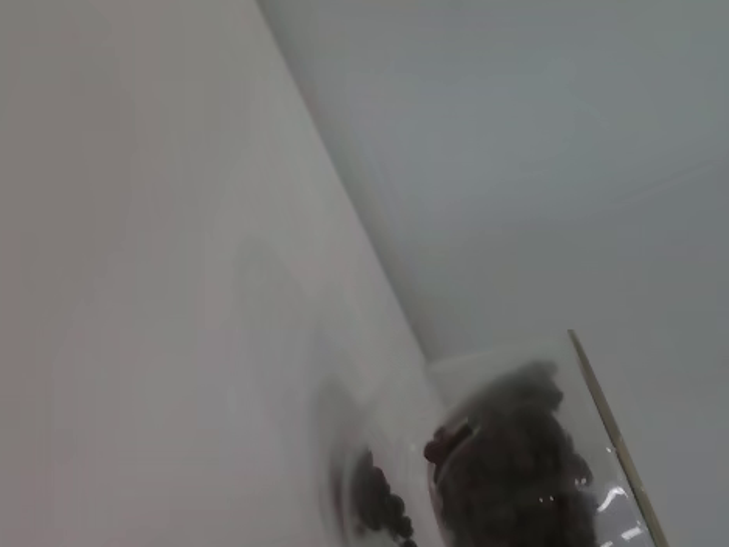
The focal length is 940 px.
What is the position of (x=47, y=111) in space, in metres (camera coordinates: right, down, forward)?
(-0.063, -0.032, 0.193)

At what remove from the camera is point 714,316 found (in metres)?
0.526

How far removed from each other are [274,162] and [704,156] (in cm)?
25.0

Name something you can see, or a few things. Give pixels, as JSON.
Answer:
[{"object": "glass", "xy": [628, 529]}]

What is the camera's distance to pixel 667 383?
540 mm

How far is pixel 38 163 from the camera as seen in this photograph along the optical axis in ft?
0.592

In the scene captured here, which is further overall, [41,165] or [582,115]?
[582,115]

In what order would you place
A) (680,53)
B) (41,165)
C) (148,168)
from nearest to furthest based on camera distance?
(41,165) < (148,168) < (680,53)

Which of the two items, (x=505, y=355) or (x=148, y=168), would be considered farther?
(x=505, y=355)

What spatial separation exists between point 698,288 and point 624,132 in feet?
0.326

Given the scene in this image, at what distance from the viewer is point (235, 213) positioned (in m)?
0.290

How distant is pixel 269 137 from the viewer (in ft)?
1.252

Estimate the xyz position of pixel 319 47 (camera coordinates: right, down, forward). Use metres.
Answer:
(-0.022, -0.114, 0.485)

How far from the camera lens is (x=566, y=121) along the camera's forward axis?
19.45 inches

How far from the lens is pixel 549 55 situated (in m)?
0.484

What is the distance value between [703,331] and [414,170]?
0.189m

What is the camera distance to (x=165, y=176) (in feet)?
0.802

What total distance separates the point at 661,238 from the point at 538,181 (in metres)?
0.076
